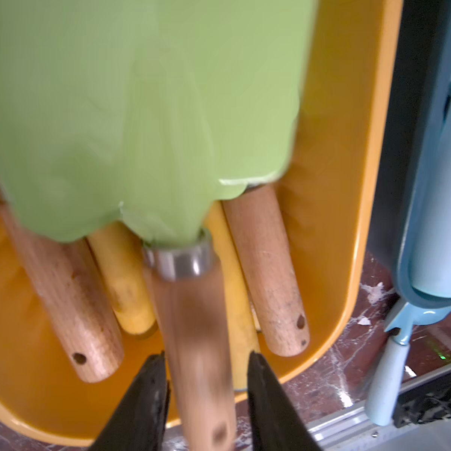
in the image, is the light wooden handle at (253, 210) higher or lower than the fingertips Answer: higher
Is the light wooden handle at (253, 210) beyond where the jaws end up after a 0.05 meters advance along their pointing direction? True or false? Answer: false
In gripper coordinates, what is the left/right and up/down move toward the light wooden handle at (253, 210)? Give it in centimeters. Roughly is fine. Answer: 2 right / 5 up
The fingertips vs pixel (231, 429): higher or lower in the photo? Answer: higher
